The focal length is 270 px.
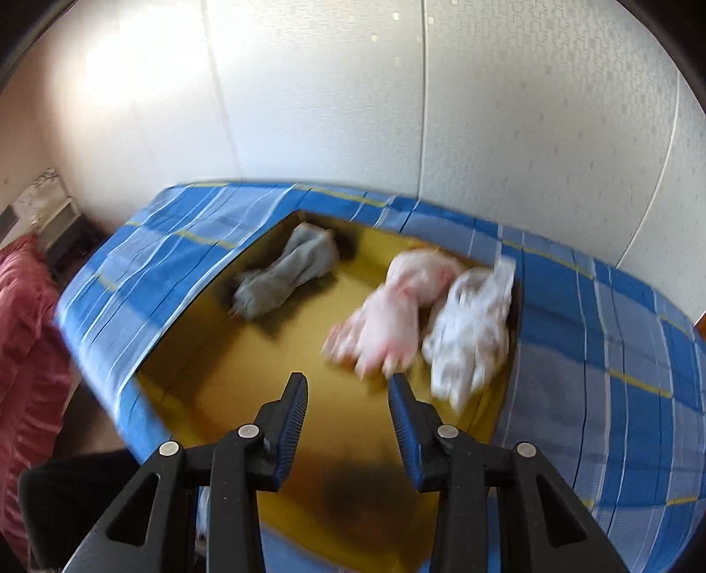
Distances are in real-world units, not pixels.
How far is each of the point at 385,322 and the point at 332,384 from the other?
0.071m

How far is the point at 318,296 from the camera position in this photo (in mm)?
296

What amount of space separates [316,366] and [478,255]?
256 mm

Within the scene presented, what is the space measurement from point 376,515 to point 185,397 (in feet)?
0.674

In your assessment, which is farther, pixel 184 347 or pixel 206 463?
pixel 184 347

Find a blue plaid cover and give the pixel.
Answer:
[618,353]

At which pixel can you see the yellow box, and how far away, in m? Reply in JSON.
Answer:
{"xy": [247, 379], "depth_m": 0.237}

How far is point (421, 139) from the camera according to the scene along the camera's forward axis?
34.4 cm

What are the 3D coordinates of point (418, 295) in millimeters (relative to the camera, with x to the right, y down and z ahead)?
(62, -9, 237)

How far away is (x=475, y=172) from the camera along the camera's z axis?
1.133ft

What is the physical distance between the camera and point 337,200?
435mm

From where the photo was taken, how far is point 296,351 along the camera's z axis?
255 millimetres

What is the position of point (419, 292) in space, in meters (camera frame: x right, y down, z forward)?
(0.062, -0.012, 0.236)

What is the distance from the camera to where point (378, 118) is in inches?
13.49

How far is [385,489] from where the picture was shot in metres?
0.171

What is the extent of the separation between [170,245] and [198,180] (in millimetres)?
297

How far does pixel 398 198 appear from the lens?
16.92 inches

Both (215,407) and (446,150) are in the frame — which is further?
(446,150)
